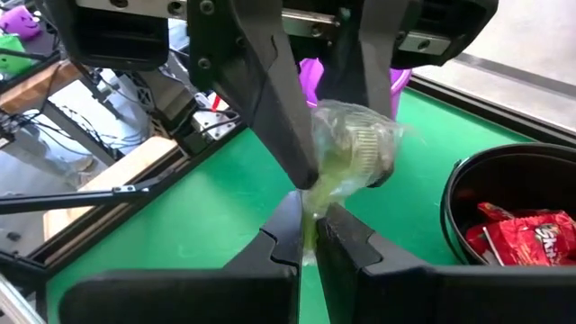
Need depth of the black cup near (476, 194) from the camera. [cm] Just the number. 32.4
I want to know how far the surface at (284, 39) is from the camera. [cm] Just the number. 10.0
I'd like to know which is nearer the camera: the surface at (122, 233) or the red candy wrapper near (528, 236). red candy wrapper near (528, 236)
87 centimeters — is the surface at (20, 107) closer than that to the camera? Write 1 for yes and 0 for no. 0
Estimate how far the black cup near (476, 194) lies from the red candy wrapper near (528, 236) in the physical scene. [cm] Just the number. 6.2
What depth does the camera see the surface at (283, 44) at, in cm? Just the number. 9.8
